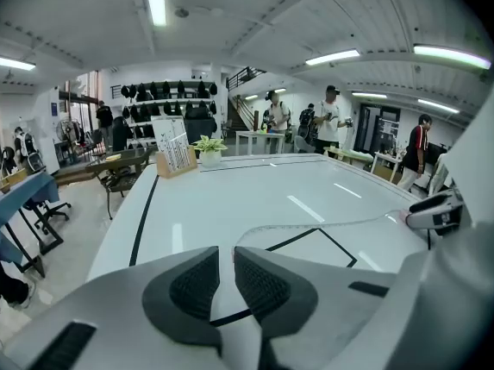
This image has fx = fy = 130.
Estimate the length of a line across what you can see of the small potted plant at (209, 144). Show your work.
True size ≈ 8.6 cm
Edge pixels: (204, 135), (218, 162)
Apparent size = √((218 - 204)² + (162 - 135)²) = 30 px
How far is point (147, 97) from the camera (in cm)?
215.3
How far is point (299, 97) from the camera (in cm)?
422.5
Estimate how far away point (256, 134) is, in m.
2.25
